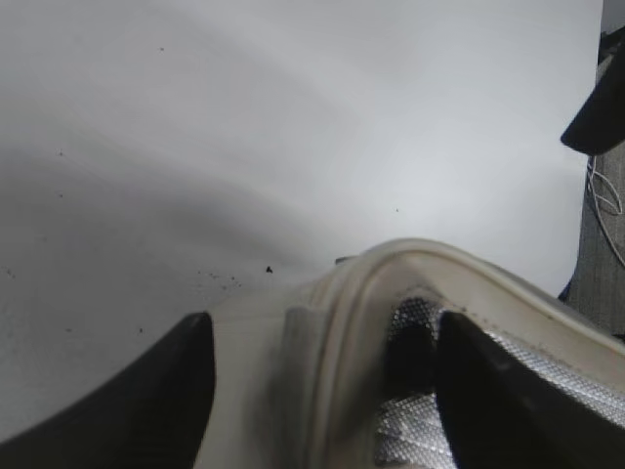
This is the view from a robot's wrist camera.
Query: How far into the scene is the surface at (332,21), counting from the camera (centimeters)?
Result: In camera coordinates, the surface at (332,21) has a depth of 27.8 cm.
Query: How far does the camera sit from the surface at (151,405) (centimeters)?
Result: The range from the camera to the surface at (151,405) is 8.1 cm.
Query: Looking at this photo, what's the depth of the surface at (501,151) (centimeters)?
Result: From the viewpoint of this photo, the surface at (501,151) is 32.8 cm away.
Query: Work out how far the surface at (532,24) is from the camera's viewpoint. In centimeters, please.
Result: In this image, the depth of the surface at (532,24) is roughly 36.0 cm.
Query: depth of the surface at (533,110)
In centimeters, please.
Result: The surface at (533,110) lies at roughly 34.7 cm from the camera.
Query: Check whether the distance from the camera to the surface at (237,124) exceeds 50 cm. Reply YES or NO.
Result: NO
